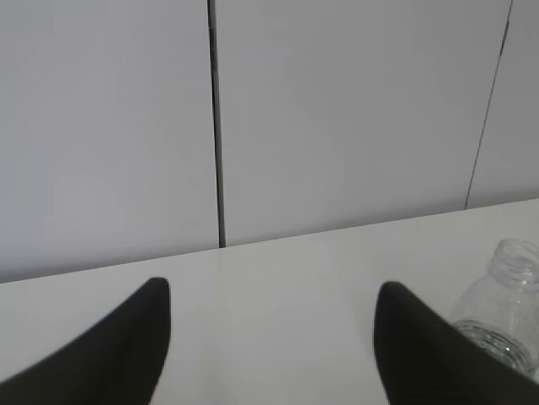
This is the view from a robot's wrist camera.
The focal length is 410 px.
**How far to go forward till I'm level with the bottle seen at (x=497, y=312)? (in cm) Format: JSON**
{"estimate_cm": 12.2}

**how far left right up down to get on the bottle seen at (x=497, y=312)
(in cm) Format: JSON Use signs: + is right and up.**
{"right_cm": 14.3, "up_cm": -9.8}

